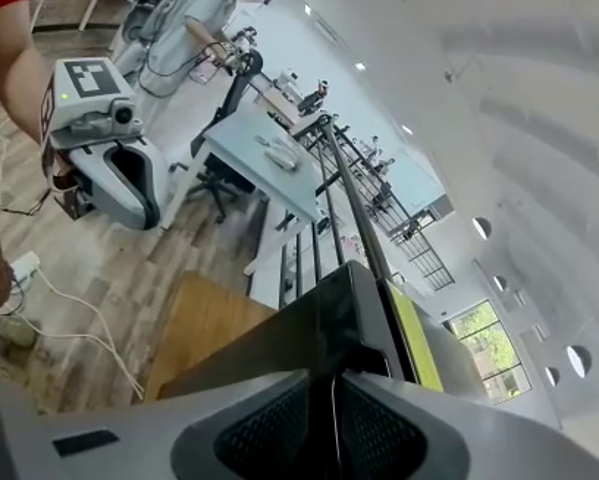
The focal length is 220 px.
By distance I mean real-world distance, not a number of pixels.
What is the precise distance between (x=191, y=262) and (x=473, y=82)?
4.713m

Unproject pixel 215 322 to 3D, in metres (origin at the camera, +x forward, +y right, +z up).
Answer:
(0.532, -0.219, -0.205)

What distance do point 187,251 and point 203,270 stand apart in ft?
0.527

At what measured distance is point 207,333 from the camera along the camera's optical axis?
1.634 ft

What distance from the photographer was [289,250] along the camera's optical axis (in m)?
1.899

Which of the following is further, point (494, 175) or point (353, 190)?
point (494, 175)

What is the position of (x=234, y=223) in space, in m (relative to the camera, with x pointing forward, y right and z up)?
(1.830, -0.543, 0.136)

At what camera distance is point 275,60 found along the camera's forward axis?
4.458 meters

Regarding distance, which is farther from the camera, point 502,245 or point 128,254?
point 502,245

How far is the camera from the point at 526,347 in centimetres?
351.4

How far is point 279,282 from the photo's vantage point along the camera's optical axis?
171.5cm

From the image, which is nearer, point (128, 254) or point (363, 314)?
point (363, 314)

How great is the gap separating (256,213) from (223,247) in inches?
24.96

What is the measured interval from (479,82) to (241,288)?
179.52 inches

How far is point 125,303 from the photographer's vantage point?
36.41 inches

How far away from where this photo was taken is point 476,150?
362.4 cm

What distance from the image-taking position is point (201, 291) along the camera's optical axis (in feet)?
1.835

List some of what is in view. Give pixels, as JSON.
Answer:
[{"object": "fridge", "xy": [314, 335]}, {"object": "person", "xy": [203, 18]}]
